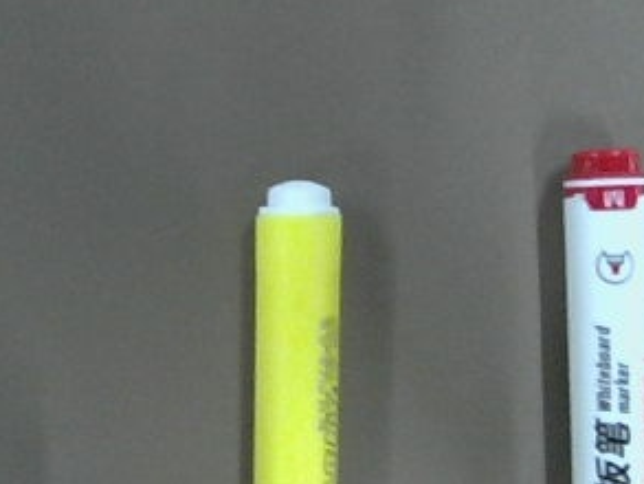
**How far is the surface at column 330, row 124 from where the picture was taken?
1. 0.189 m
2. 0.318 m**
1

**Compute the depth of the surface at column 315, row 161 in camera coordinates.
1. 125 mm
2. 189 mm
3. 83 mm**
2

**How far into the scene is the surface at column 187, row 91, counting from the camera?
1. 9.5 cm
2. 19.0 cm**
2

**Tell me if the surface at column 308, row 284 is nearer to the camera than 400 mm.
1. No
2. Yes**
2

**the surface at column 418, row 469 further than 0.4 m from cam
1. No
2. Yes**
1

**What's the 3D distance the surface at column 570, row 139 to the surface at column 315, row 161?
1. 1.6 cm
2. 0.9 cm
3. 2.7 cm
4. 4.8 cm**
4

